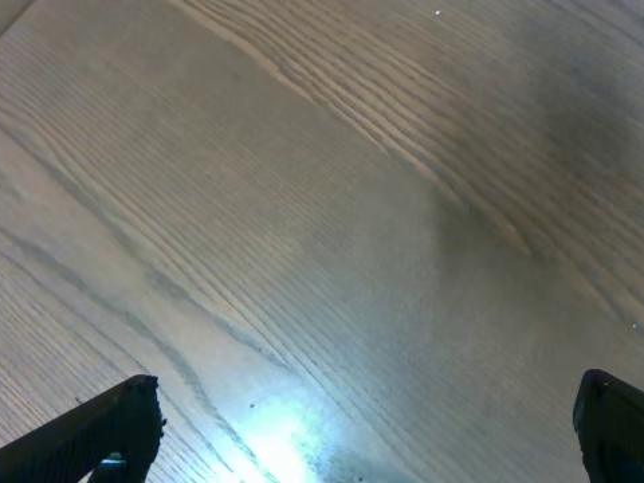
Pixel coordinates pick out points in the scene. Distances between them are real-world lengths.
The point at x=18, y=83 and the point at x=197, y=391 are 342 mm apart.
Looking through the camera, the point at x=18, y=83 is about 438 mm away.
A string stretched from the point at x=310, y=435 to the point at x=189, y=27 would measure 375 mm.
As the crow flies, the point at x=381, y=405 to the point at x=196, y=128 is 280 mm.
The point at x=310, y=435 has a depth from the camera of 327 mm.
The distance between the camera and the point at x=270, y=61 comes out to 394 mm.
Depth comparison of the point at x=381, y=405 and the point at x=189, y=27: the farther is the point at x=189, y=27.
